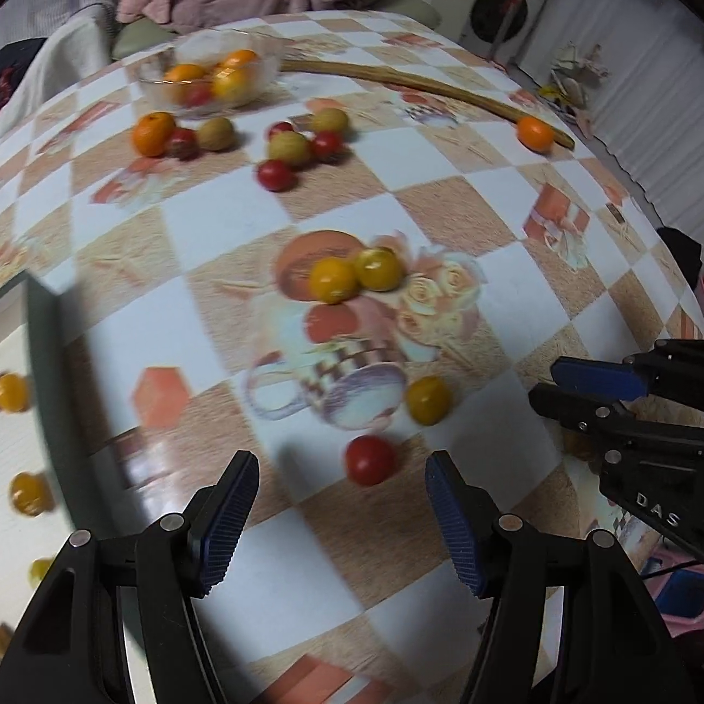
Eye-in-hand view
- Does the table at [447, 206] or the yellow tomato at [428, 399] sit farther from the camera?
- the table
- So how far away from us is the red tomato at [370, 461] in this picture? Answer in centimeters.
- 13.0 cm
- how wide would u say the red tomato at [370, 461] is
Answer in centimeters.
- 2.2 cm
